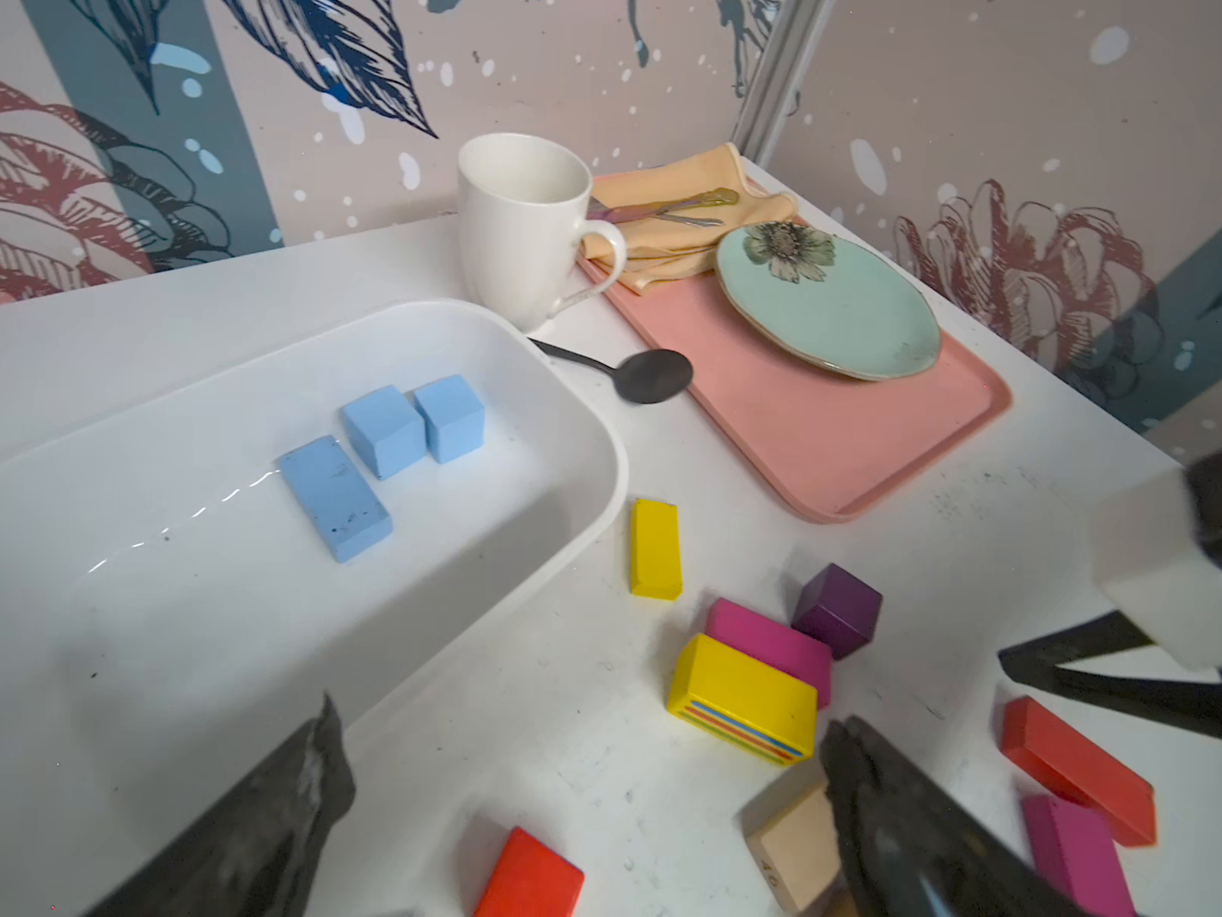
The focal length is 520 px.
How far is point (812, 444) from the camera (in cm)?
36.1
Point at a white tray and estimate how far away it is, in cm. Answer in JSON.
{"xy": [122, 606], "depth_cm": 22.3}
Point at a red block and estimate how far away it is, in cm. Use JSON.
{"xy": [1049, 750], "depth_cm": 24.8}
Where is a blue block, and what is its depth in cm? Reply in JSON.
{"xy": [326, 482], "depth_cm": 25.9}
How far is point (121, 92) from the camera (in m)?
0.307
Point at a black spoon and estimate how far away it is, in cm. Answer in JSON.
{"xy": [652, 377], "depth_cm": 34.9}
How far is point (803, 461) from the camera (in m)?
0.350
